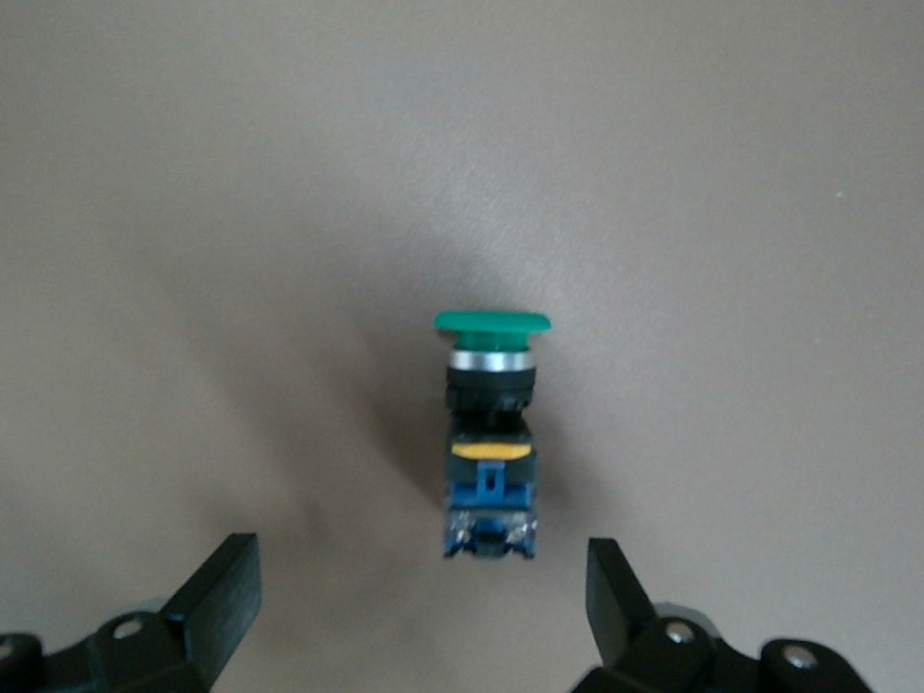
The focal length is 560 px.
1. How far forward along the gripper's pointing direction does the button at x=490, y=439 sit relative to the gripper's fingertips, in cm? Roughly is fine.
1 centimeter.
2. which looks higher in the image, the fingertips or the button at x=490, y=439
In the image, the button at x=490, y=439 appears higher than the fingertips.
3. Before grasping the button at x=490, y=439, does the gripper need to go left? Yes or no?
No.
